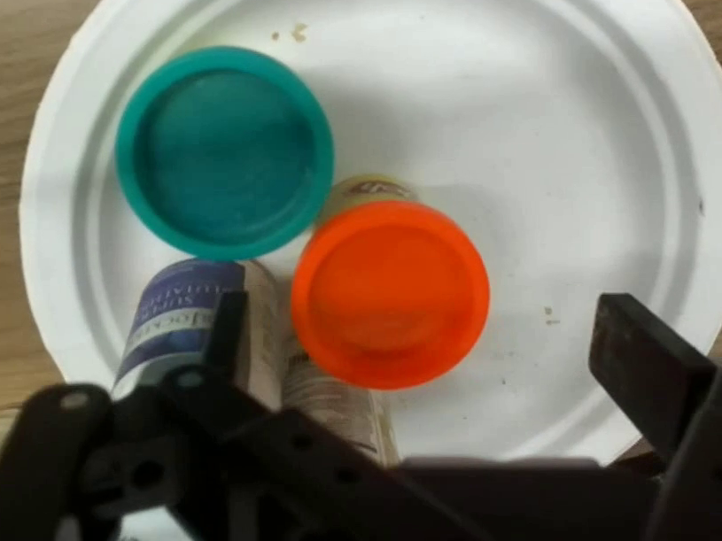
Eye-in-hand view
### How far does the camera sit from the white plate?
19.4 centimeters

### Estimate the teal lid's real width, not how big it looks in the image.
5.0 centimeters

